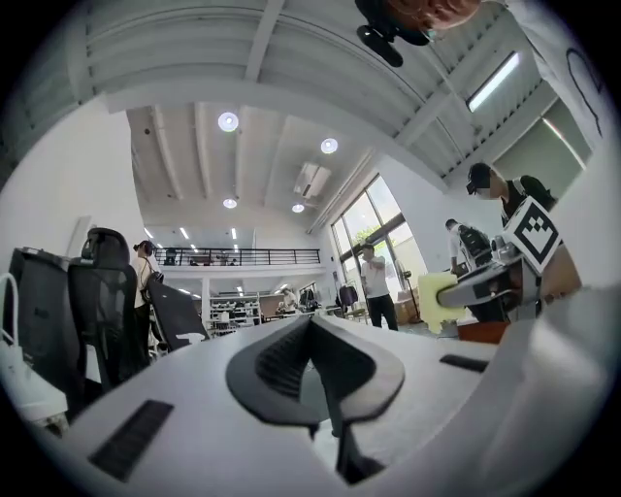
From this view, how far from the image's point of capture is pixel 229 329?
4232mm

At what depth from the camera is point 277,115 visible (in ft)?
11.187

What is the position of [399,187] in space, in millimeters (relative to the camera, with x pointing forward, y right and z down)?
(3537, 2524, -1614)

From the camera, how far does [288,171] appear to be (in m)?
5.151

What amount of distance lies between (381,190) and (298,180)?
2.988 m

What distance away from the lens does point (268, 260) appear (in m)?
6.166

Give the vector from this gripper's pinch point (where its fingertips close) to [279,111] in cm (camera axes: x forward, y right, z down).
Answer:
(89.5, -25.6, -123.6)

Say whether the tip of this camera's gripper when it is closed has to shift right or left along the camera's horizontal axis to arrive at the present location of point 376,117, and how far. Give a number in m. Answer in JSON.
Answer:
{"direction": "right", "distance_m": 0.825}

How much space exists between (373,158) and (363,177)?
712 mm

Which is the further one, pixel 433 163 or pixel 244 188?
pixel 244 188

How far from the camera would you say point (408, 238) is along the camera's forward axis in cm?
369.0

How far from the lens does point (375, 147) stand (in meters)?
1.480

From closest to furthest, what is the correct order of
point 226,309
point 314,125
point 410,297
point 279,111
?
point 279,111
point 410,297
point 314,125
point 226,309

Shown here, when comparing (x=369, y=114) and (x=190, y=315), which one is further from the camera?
(x=369, y=114)

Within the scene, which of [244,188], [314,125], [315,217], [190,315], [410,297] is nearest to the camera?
[190,315]

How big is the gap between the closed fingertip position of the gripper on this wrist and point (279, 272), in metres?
6.188

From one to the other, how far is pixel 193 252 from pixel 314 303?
537.4 centimetres

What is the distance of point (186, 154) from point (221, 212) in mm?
2656

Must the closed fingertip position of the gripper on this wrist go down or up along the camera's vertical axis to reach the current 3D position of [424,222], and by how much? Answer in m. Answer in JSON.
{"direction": "up", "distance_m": 0.607}

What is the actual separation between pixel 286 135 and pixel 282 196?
269.1 centimetres

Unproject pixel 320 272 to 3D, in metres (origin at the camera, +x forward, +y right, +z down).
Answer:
(6.859, 0.586, 1.256)

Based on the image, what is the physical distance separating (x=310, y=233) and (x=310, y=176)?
3.227 meters

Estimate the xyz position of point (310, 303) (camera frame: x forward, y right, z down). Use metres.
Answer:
(2.287, 0.043, 0.936)

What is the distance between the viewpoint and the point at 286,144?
4.161m

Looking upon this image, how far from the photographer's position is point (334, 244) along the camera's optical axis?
21.194ft

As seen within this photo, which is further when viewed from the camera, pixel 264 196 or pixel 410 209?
pixel 264 196

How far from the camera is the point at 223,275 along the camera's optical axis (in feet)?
16.447
